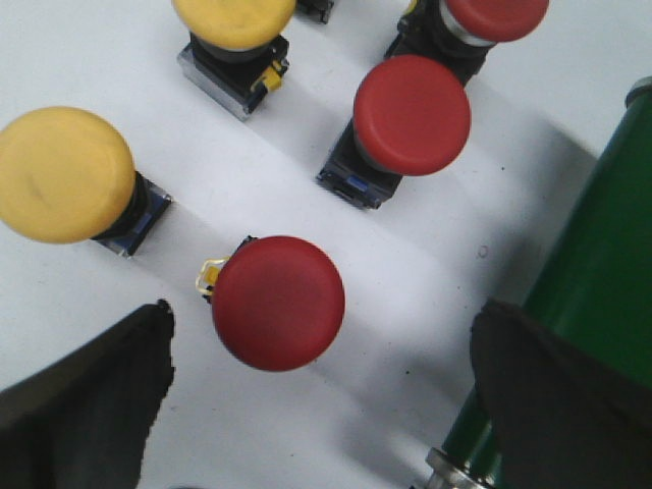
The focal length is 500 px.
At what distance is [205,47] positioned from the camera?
171 mm

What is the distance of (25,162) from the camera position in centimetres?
13.5

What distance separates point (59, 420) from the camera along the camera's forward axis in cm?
7.3

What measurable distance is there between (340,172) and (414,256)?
0.058 m

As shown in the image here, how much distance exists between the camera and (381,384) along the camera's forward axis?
0.219 meters

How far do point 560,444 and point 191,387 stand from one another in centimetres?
15.6

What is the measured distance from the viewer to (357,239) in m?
0.225

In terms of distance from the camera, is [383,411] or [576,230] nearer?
[576,230]

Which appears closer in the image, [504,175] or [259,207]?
[259,207]

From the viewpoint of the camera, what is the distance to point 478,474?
0.151 meters

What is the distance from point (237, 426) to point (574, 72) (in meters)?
0.231

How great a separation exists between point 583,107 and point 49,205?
0.785ft

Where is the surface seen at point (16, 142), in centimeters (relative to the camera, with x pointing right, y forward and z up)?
(-8.3, 13.5, 2.1)

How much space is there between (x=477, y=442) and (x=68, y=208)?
0.450 ft

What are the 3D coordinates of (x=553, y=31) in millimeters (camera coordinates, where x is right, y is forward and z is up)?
(114, 254, 96)

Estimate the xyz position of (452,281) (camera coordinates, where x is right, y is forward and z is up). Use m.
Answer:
(0.058, 0.230, -0.027)

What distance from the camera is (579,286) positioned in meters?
0.166

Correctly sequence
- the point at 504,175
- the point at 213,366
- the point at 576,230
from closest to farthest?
1. the point at 576,230
2. the point at 213,366
3. the point at 504,175

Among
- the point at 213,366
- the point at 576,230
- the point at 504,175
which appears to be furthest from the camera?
the point at 504,175

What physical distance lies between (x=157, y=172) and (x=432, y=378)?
0.150 metres

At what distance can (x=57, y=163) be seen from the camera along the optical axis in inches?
5.36

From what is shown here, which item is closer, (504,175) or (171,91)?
(171,91)

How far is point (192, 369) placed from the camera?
8.11 inches
